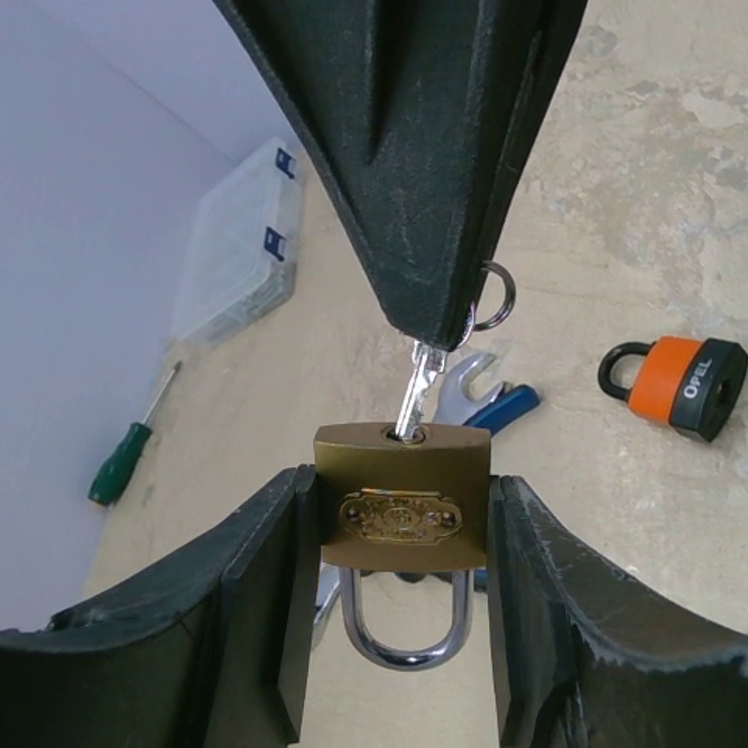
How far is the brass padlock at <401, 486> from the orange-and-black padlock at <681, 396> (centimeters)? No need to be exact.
20
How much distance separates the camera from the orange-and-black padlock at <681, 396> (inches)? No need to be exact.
12
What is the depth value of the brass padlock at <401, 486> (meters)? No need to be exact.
0.13
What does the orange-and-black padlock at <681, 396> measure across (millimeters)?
42
